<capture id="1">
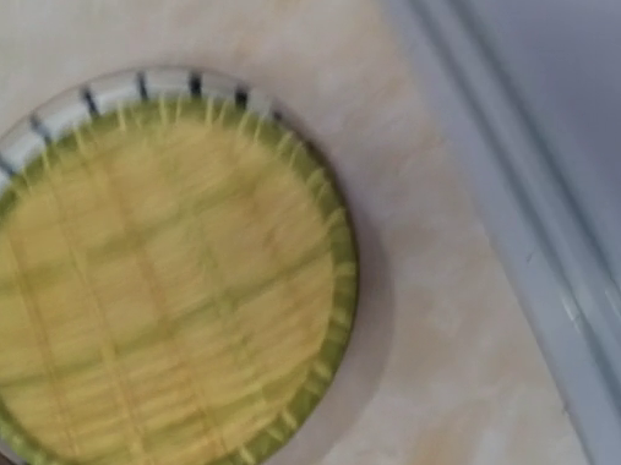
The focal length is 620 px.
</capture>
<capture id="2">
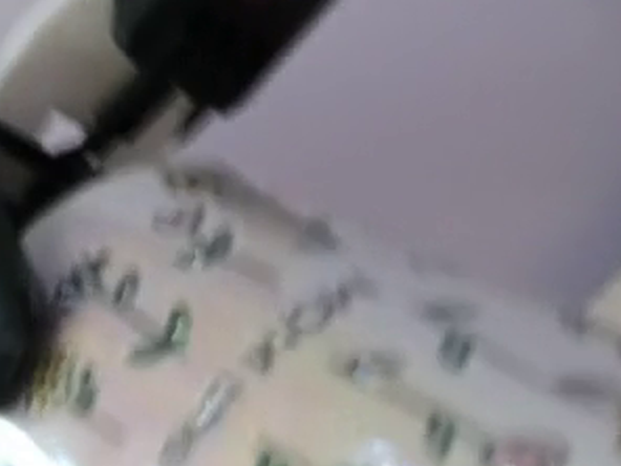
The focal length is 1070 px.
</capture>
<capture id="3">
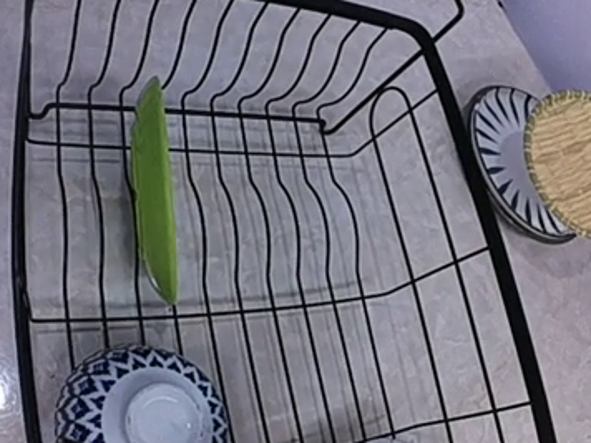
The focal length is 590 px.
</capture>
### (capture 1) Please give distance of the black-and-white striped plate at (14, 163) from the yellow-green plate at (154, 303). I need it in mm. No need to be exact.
Approximately 115 mm.

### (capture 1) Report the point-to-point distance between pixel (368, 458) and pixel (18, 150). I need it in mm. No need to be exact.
Approximately 230 mm.

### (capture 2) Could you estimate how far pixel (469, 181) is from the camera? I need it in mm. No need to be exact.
Approximately 792 mm.

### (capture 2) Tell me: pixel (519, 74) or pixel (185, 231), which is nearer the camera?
Pixel (185, 231).

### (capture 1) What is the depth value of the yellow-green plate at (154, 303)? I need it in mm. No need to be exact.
Approximately 265 mm.

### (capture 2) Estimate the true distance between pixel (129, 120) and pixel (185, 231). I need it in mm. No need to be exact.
Approximately 99 mm.

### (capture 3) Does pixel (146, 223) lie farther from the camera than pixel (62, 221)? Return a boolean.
False

